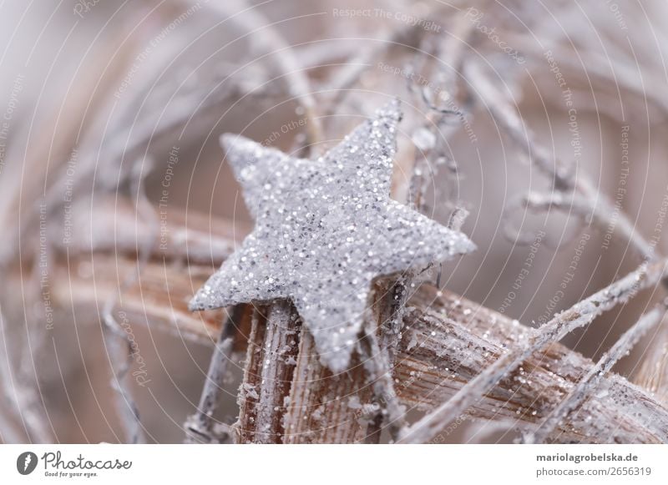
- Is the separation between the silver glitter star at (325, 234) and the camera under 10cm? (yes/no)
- Yes
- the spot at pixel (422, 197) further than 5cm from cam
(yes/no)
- Yes
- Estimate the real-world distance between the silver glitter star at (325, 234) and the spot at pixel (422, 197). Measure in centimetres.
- 1.2cm
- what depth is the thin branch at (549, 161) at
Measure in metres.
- 0.088m
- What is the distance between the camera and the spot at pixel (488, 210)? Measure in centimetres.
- 10.7cm
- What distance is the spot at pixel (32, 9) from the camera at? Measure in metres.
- 0.096m
